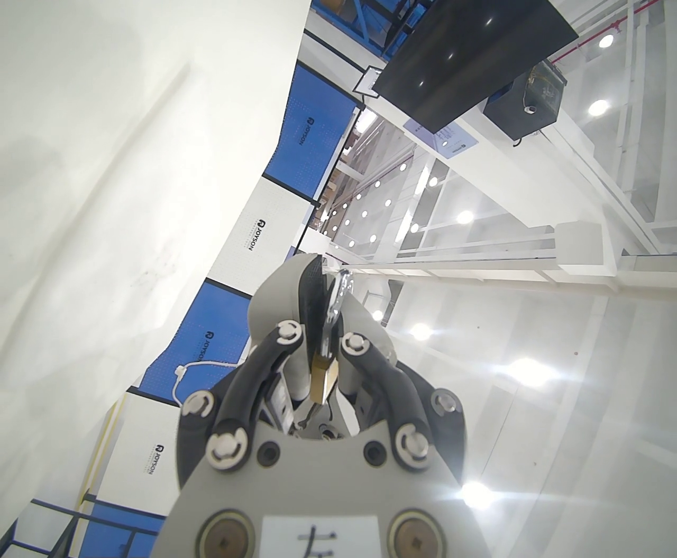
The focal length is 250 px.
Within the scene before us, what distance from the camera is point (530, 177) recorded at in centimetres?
328.9

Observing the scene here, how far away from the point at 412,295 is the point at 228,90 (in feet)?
32.184

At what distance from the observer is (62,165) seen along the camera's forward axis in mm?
89

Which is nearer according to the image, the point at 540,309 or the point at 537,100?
the point at 537,100

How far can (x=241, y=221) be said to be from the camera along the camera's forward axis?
313.4 centimetres

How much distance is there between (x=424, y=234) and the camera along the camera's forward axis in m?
8.807

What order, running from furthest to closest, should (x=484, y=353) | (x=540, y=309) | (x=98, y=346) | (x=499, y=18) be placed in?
(x=484, y=353)
(x=540, y=309)
(x=499, y=18)
(x=98, y=346)

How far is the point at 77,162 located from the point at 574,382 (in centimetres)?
678.7

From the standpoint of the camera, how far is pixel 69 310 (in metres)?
0.138

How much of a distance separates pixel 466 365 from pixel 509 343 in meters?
1.345

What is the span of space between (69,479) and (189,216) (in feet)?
12.705

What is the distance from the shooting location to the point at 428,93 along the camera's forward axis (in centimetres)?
219.9

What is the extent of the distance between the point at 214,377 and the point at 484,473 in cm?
654.3

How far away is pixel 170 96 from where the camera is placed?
0.131 m

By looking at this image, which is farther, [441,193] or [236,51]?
[441,193]

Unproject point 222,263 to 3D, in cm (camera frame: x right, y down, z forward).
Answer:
(-131.9, -20.2, 312.6)

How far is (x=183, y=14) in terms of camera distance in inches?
4.09

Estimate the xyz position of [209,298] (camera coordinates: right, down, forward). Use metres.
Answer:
(-1.482, 0.232, 3.114)

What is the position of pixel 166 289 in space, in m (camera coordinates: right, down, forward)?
(-0.208, 0.012, 0.318)

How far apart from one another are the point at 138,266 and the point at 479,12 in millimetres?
2336

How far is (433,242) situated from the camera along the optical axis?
8571 millimetres

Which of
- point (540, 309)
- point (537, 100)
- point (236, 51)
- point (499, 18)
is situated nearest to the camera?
point (236, 51)

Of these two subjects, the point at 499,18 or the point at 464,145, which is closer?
the point at 499,18
